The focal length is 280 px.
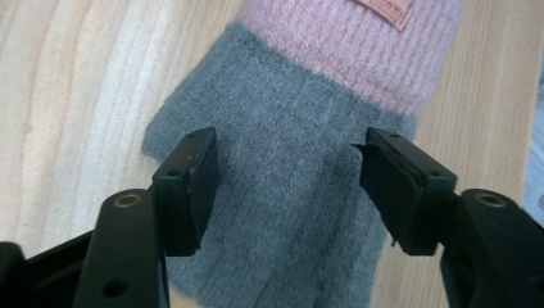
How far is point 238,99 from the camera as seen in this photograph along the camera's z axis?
0.108 metres

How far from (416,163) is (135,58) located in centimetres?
12.2

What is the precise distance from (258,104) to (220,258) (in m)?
0.061

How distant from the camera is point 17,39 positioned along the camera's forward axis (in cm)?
12.1

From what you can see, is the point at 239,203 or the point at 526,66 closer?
the point at 239,203

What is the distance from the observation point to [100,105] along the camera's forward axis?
122mm

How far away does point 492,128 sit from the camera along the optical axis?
14.3cm

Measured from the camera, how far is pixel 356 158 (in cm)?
11.2

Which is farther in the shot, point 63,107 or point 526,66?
point 526,66

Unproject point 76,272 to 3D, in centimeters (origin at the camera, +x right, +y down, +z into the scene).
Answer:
(-4.3, 2.6, 6.0)

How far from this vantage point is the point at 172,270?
10.6 cm

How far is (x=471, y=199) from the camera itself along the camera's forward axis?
0.067 m

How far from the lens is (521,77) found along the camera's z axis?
148 mm

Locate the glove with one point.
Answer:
(282, 173)

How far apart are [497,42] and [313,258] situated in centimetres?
15.0

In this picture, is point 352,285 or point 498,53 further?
point 498,53

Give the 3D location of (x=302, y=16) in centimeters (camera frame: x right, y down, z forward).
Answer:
(1.2, -5.3, 10.7)

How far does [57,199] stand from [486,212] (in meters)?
0.150
